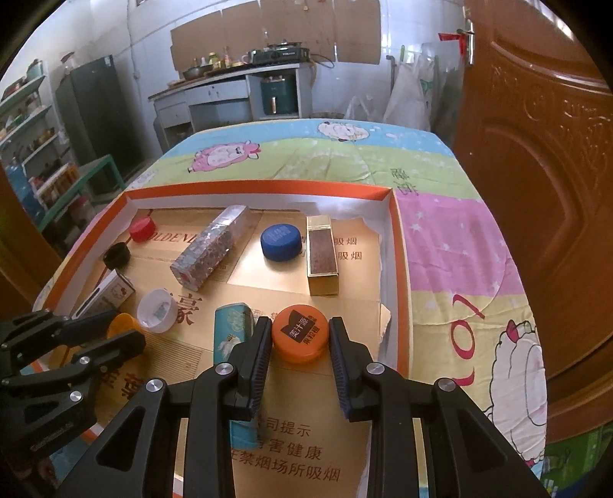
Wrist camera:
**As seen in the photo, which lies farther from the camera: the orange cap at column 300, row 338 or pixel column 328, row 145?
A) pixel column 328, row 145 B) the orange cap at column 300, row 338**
A)

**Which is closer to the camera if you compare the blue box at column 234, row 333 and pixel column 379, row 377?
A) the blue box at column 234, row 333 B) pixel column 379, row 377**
B)

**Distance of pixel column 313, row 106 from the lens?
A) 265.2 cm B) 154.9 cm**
B)

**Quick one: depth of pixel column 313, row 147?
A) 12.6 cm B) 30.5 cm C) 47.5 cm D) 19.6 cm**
B)

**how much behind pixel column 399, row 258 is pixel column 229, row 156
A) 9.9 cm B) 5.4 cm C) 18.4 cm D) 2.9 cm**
C)

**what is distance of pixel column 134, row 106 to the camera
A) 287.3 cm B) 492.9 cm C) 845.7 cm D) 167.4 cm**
D)

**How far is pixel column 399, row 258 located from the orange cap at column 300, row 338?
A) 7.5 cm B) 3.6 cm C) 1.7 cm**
A)

